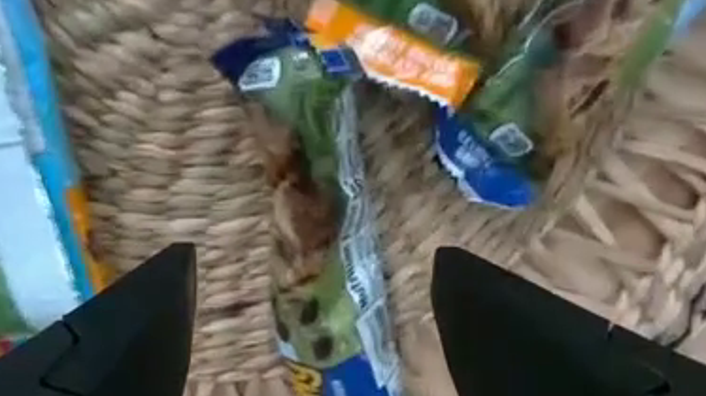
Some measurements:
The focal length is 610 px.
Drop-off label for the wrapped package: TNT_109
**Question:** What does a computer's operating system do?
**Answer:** It manages the computer's hardware and lets other programs run on it.

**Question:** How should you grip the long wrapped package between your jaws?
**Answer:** Gently, across its narrow width.

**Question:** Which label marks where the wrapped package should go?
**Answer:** TNT_109

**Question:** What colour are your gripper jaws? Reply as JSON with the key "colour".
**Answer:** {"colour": "black"}

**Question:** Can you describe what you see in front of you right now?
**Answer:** I'm looking down at a woven, tan surface that looks like basketry, with several shiny wrapped packages on it. One long package lies between my two dark gripper jaws, and others are near the top. Part of another package shows along the left edge, and the view is a bit blurry.

